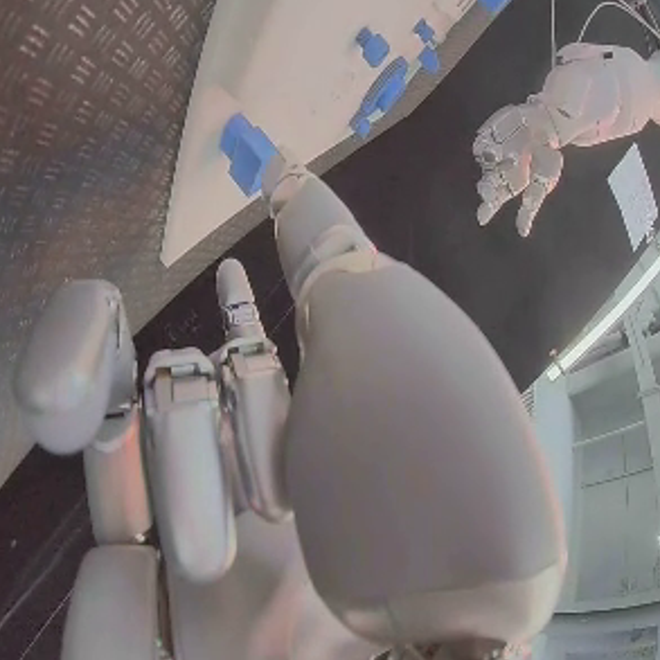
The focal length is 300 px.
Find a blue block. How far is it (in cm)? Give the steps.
Pixel: (248, 149)
Endpoints: (230, 168), (265, 133)
Apparent size = √((265 − 230)² + (168 − 133)²) = 49 px
Actual size ≈ 2.2 cm
Depth = focal length × actual size ÷ apparent size = 300 × 2.2 ÷ 49 = 13.5 cm
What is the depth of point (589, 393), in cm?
232.9
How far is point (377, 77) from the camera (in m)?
0.254
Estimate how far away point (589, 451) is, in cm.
212.0
